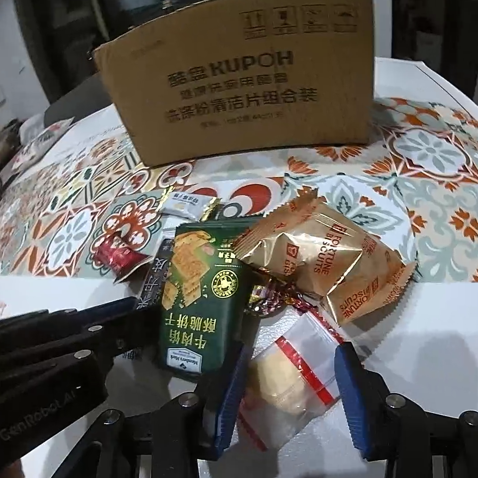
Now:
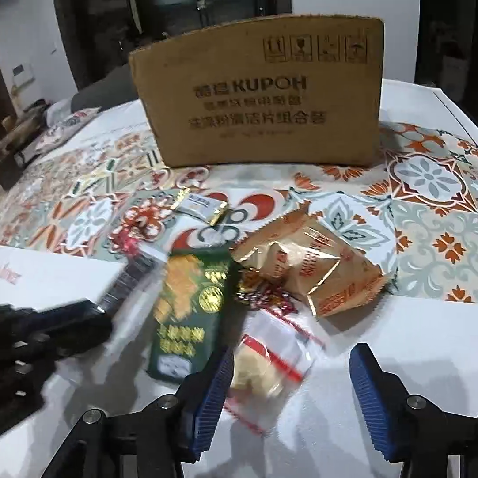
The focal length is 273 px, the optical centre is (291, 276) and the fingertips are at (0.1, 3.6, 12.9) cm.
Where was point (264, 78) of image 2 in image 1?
[245, 57]
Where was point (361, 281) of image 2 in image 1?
[385, 275]
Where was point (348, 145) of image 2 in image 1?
[343, 122]
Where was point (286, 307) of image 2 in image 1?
[302, 307]
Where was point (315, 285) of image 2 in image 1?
[334, 283]
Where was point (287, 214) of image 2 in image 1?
[291, 201]
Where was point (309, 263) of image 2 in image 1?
[326, 258]
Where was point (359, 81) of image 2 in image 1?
[351, 51]
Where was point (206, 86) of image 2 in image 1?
[180, 73]
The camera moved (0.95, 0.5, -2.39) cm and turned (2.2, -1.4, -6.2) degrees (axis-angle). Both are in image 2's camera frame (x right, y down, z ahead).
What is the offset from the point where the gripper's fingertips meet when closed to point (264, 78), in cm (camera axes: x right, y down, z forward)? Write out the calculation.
Same point in image 1: (245, 57)
Lens distortion: noticeable, but triangulation still works here
Without the rotation = (245, 57) rotated by (-2.2, 1.4, 6.2) degrees = (276, 71)
Disparity in x = 276 − 264 = 12 px
Pixels from centre = 276 − 291 = -15 px
Depth = (focal length × move right − pixels from centre × move ahead) / disparity = (273 × 0.95 − (-15) × (-2.39)) / 12 = (259.35 − 35.85) / 12 = 223.5 / 12 = 18.6 cm
Right of the camera ≈ -2.3 cm
Down from the camera ≈ -16.7 cm
From the fingertips = (right, down, depth) − fingertips = (-2.3, -16.7, 18.6) − (0.1, 3.6, 12.9) = (-2.4, -20.3, 5.7) cm
If I closed now, would that point be between the fingertips? no
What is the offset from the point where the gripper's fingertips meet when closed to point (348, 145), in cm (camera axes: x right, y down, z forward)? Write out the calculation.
Same point in image 1: (343, 122)
Lens distortion: too large to triangulate
Depth ≈ 23.3 cm
Right of the camera ≈ 5.4 cm
Down from the camera ≈ -12.4 cm
From the fingertips = (right, down, depth) − fingertips = (5.4, -12.4, 23.3) − (0.1, 3.6, 12.9) = (5.3, -16.0, 10.4) cm
If I closed now, would that point be between the fingertips? no
